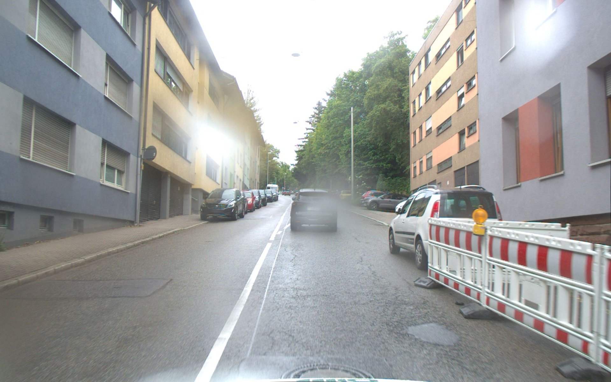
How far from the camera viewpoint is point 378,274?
9731 millimetres

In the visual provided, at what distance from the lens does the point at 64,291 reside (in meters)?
7.90

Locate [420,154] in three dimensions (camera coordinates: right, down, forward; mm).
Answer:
(9486, -2743, 44461)

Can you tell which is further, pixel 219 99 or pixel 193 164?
pixel 219 99

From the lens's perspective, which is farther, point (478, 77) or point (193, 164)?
point (193, 164)

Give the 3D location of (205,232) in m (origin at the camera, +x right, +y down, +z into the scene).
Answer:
(-3.96, 1.59, 19.27)

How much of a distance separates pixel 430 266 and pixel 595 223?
3632mm

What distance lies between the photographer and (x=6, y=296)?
7598 millimetres

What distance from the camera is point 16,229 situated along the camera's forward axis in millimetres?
11960

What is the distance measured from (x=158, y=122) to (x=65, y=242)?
12089mm

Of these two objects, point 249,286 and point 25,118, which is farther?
point 25,118

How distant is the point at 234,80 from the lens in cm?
4371

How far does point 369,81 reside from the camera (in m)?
59.1

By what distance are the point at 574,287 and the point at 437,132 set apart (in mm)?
35594

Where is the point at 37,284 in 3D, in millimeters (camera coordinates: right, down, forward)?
(-4554, 1532, 8564)

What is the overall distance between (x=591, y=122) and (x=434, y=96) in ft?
103

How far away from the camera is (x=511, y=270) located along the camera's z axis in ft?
19.5

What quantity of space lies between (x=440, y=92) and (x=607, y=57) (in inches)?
1225

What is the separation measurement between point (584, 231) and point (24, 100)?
12636mm

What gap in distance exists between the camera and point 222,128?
42478 millimetres

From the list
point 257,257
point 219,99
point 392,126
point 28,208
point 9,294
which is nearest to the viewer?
point 9,294

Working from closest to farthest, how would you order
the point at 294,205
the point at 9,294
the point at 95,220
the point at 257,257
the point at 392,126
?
the point at 9,294 → the point at 257,257 → the point at 95,220 → the point at 294,205 → the point at 392,126

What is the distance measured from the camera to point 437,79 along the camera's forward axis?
39.5 meters
